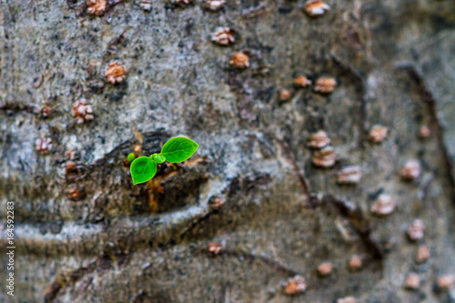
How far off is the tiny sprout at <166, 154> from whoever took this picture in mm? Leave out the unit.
173

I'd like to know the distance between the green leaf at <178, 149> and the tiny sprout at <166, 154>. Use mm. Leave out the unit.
5

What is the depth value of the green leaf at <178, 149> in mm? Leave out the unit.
173

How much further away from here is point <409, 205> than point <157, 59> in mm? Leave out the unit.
42

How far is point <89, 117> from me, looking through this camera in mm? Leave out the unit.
184

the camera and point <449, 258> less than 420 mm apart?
yes

